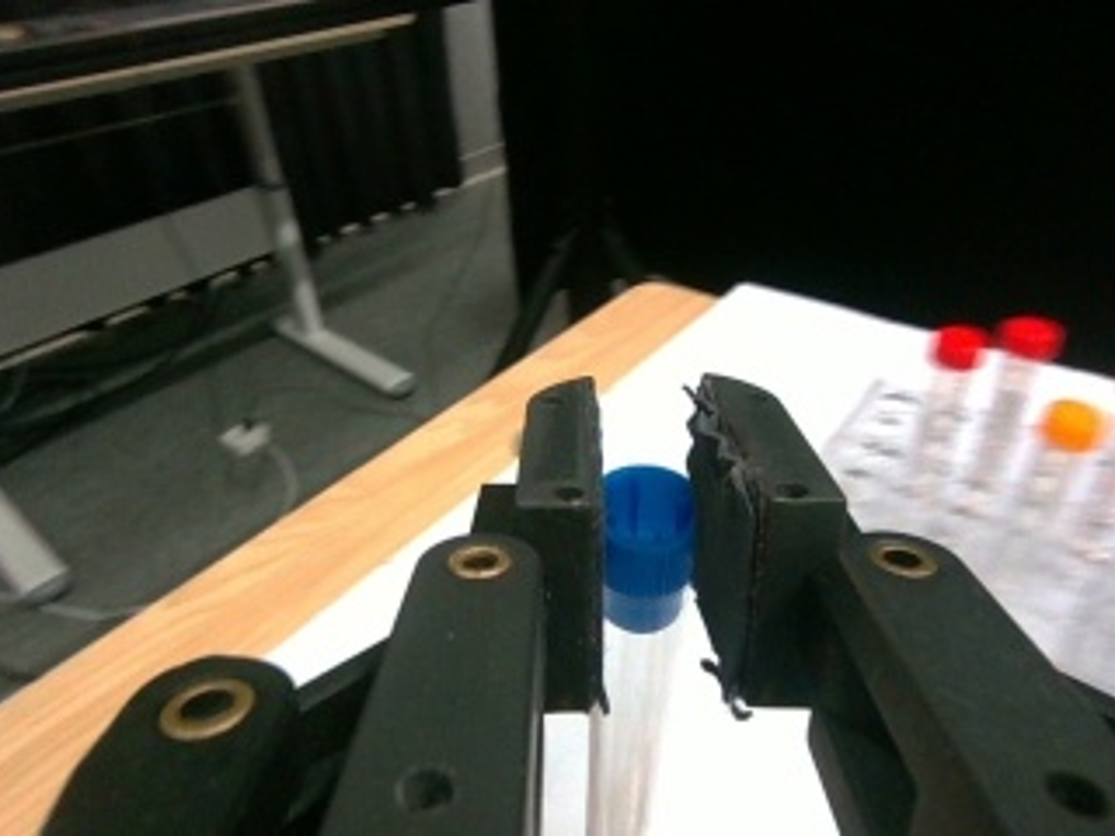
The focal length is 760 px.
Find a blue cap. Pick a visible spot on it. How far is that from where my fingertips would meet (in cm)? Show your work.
Where the fingertips would meet: at (639, 469), depth ≈ 11.4 cm
Blue cap: at (646, 538), depth ≈ 9.1 cm
Ahead = object depth - fingertip depth = 9.1 - 11.4 = -2.3 cm
Right of the fingertips ≈ -0.1 cm
Down from the fingertips ≈ 0.7 cm
Total distance = √(ahead² + right² + down²) = √((-2.3)² + (-0.1)² + 0.7²) = 2.4 cm
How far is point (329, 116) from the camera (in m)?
2.179
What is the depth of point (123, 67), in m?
1.095
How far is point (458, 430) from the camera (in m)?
0.528
